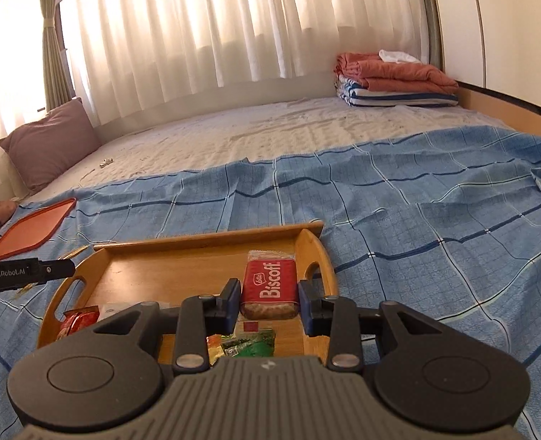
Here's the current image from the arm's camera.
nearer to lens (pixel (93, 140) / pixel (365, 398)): Pixel (365, 398).
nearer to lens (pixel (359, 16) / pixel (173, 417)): Pixel (173, 417).
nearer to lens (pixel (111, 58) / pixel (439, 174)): Pixel (439, 174).
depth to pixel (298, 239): 14 in.
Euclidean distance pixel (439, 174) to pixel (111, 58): 68 in.
